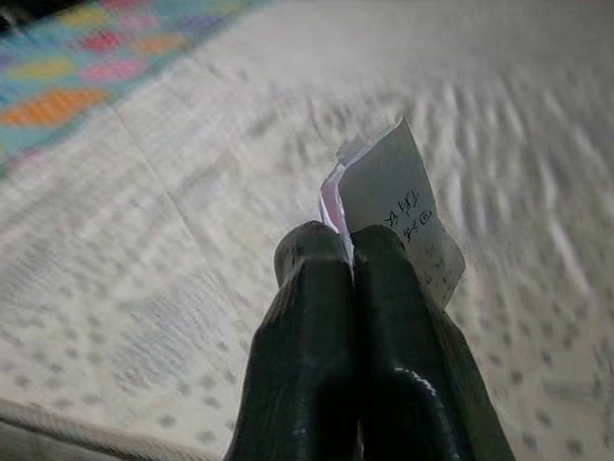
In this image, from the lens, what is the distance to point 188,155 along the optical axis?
0.50 meters

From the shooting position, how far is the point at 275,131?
21.02 inches

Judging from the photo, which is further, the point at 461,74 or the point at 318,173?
the point at 461,74

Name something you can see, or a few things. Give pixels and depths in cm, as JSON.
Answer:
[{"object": "small white paper slip", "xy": [398, 202], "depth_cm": 11.8}]

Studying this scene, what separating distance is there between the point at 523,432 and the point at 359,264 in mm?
210

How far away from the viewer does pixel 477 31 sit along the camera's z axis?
84.2cm

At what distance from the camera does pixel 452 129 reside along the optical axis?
510 mm

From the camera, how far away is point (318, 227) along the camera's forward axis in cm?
9.5

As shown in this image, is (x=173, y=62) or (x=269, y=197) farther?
(x=173, y=62)

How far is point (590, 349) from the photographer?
263 mm

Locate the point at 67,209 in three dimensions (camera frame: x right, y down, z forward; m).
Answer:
(-0.246, -0.022, 0.424)

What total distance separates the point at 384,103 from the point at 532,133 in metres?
0.20

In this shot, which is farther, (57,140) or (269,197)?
(57,140)

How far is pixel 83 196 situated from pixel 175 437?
30.5cm

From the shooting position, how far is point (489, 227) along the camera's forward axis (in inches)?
14.18

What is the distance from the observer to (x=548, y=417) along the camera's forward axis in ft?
0.76

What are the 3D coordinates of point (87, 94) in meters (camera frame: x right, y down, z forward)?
(-0.364, -0.225, 0.683)

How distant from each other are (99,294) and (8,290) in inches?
3.16
